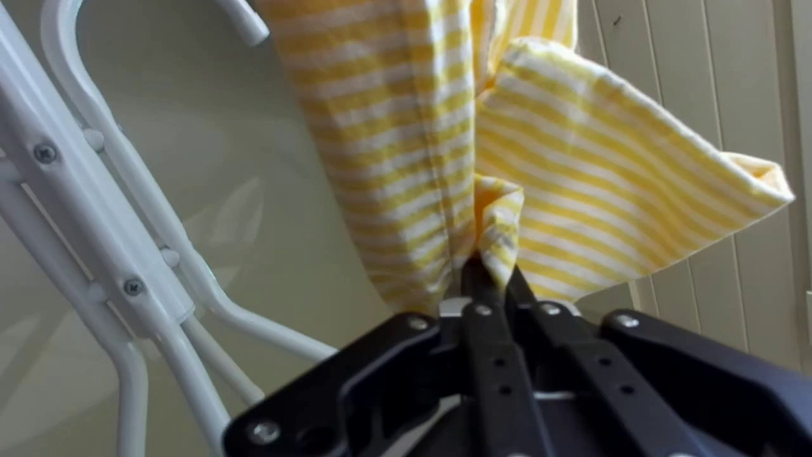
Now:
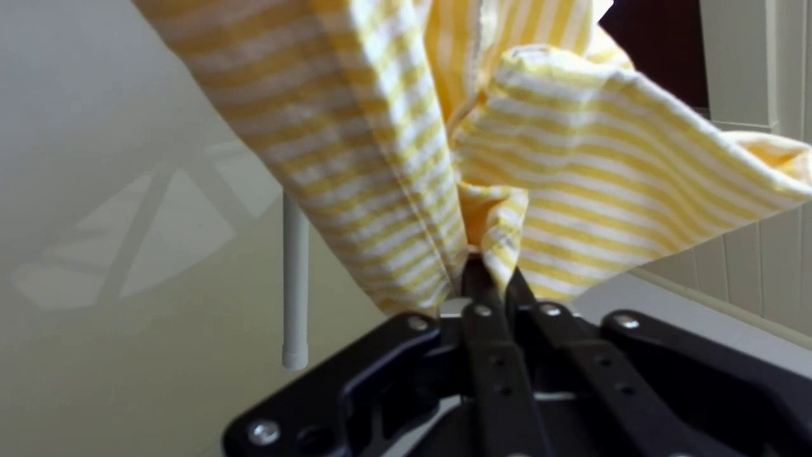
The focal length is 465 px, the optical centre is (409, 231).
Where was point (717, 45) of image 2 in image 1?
hidden
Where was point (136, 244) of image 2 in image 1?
[6, 395]
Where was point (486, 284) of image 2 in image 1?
on the gripper
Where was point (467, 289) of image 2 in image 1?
on the gripper
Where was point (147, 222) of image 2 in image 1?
[24, 370]
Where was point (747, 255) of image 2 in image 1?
hidden
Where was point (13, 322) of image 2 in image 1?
out of view
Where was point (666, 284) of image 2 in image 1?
hidden
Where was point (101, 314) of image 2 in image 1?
out of view
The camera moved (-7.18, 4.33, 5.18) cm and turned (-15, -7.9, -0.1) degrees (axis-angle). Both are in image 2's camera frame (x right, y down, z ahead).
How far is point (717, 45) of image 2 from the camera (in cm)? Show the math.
Same point in image 1: hidden, so can't triangulate
Depth by eye: about 82.3 cm
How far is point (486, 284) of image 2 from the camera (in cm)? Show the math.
Same point in image 1: it moves with the camera, so can't triangulate
Depth by eye: about 14.6 cm
